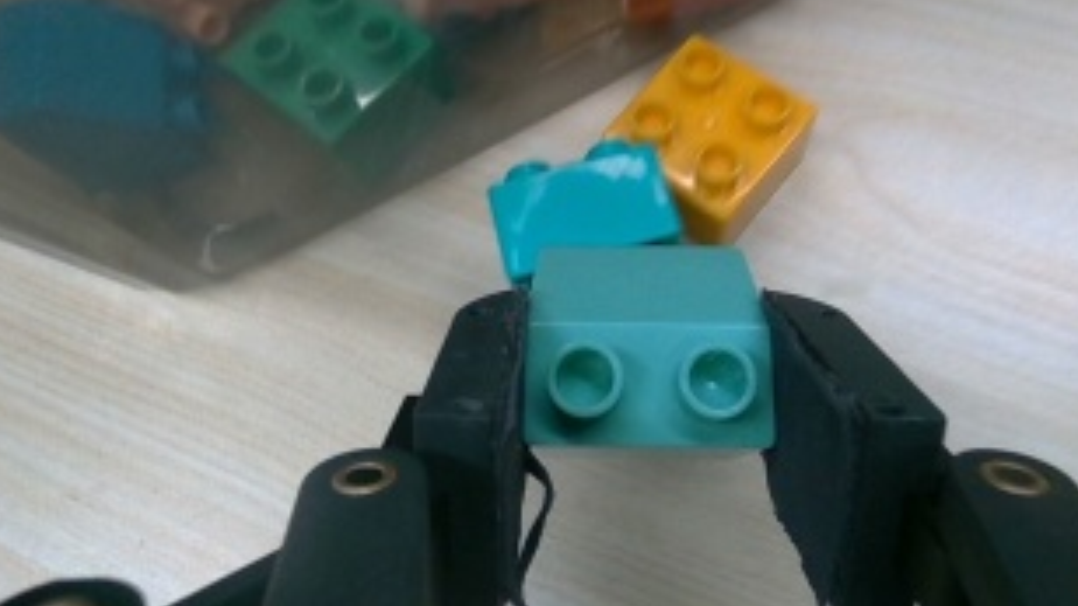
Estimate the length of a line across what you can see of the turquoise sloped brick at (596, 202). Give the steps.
Physical span ≈ 3.2 cm
Edge pixels: (494, 228), (667, 185)
Apparent span = √((667 - 494)² + (228 - 185)²) = 178 px
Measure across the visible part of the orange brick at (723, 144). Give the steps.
Physical span ≈ 3.4 cm
Edge pixels: (652, 82), (775, 191)
Apparent span = √((775 - 652)² + (191 - 82)²) = 164 px
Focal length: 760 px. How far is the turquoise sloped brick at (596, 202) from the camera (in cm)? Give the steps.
Distance from the camera = focal length · physical span / apparent span = 760 · 3.2 / 178 = 13.7 cm
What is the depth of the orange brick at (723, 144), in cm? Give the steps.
Distance from the camera = focal length · physical span / apparent span = 760 · 3.4 / 164 = 15.8 cm
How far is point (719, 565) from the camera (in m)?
0.144
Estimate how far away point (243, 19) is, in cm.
10.8
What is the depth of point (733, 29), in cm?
18.3
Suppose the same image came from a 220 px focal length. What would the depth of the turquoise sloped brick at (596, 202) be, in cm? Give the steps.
Distance from the camera = focal length · physical span / apparent span = 220 · 3.2 / 178 = 4.0 cm
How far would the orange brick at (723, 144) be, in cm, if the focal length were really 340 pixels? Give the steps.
Distance from the camera = focal length · physical span / apparent span = 340 · 3.4 / 164 = 7.0 cm
